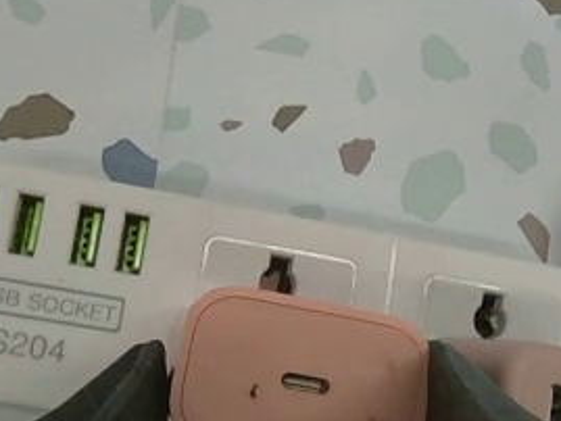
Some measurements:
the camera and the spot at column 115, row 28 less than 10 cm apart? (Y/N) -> N
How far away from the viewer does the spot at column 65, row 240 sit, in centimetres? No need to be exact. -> 17 cm
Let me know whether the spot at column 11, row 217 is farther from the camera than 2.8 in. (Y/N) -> Y
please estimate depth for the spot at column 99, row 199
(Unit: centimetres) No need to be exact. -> 17 cm
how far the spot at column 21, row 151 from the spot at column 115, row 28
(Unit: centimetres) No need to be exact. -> 4 cm
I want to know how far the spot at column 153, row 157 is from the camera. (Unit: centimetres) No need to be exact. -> 21 cm
